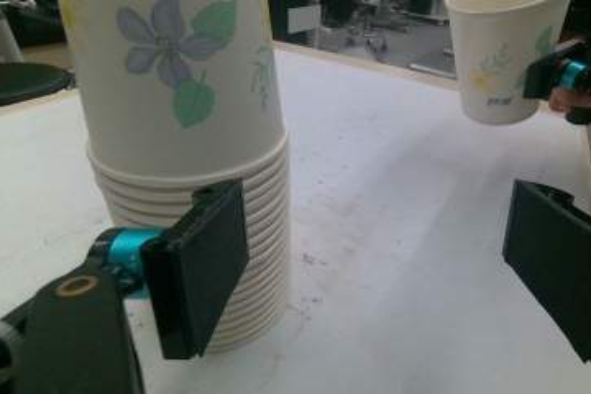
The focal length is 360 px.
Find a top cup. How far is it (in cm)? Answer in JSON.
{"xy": [174, 56], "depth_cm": 9.7}
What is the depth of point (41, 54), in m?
2.034
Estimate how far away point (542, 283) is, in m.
0.089
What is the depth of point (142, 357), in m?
0.160
